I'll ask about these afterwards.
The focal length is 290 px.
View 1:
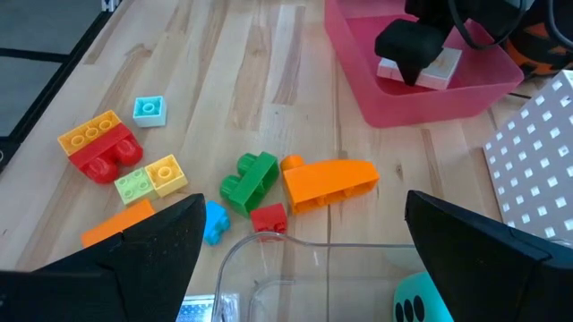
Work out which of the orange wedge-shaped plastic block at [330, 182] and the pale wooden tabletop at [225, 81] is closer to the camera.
Looking at the orange wedge-shaped plastic block at [330, 182] and the pale wooden tabletop at [225, 81], what sits nearer the lens is the orange wedge-shaped plastic block.

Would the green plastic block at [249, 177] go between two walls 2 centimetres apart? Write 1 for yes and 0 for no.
0

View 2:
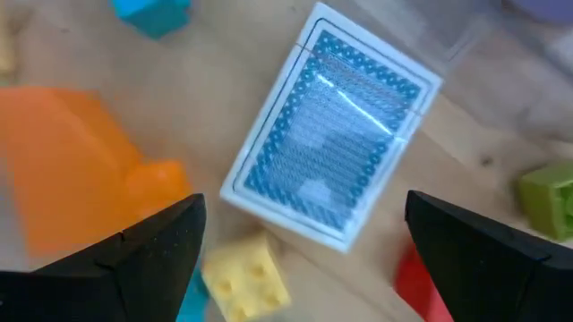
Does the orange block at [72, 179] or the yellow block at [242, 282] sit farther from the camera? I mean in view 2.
Checking the orange block at [72, 179] against the yellow block at [242, 282], the farther from the camera turns out to be the yellow block.

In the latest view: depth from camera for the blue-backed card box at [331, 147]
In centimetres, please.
The distance between the lens and the blue-backed card box at [331, 147] is 13.5 centimetres.

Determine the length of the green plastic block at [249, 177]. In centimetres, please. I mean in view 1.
The true length of the green plastic block at [249, 177], not its pixel size, is 6.7 centimetres.

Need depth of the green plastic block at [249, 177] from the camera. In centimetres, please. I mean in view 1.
The distance between the lens and the green plastic block at [249, 177] is 29.5 centimetres.

